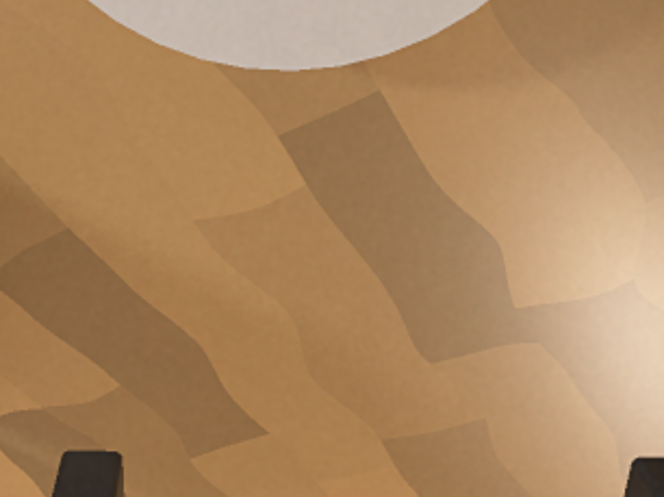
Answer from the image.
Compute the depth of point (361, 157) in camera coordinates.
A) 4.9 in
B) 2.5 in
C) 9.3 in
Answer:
C
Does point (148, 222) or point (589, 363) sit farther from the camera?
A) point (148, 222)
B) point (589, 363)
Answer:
B
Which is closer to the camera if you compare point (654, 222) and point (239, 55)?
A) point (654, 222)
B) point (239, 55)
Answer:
B
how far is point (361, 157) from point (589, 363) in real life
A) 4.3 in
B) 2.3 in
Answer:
A
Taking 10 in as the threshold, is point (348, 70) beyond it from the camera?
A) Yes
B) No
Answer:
B
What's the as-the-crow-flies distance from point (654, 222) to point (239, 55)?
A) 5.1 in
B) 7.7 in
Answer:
A
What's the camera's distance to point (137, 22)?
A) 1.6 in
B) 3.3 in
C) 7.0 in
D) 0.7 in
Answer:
C
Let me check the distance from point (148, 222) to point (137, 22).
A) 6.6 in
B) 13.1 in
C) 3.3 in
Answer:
C
